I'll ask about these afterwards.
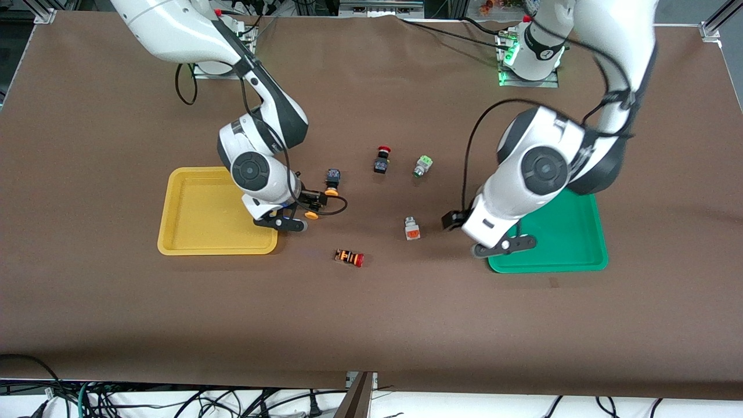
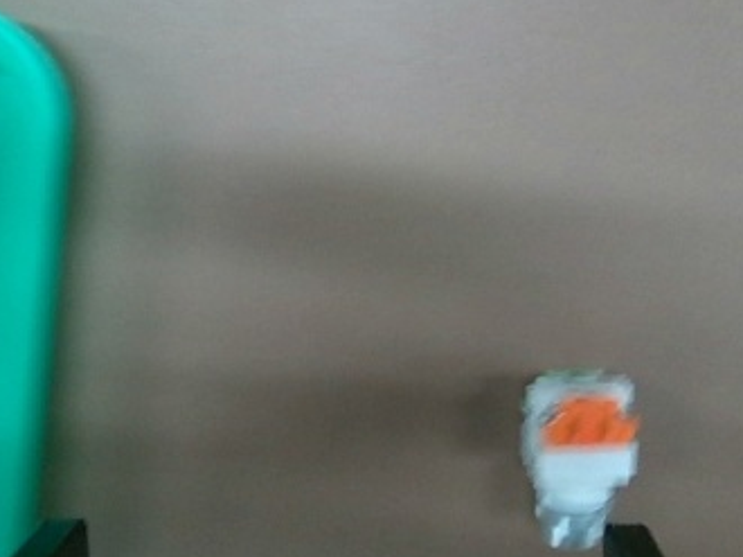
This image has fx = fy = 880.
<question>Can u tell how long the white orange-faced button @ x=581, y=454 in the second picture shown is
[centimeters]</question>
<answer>7.4</answer>
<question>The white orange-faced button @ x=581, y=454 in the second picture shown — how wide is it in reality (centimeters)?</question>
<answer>4.6</answer>
